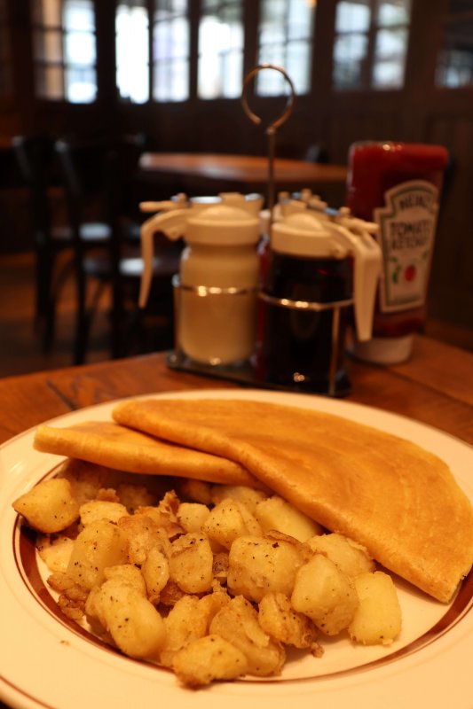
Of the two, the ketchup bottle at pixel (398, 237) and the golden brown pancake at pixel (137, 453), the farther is the ketchup bottle.
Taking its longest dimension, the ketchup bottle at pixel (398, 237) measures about 16.6 centimeters.
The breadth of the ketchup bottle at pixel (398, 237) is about 6.4 centimeters.
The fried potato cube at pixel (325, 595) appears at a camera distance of 47.8 centimeters.
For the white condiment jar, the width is 8.6 centimeters.
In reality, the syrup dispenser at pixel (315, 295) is 8.0 centimeters wide.
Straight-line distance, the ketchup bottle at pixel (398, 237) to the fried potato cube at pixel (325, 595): 35.8 centimeters.
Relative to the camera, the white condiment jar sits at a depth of 73.7 centimeters.
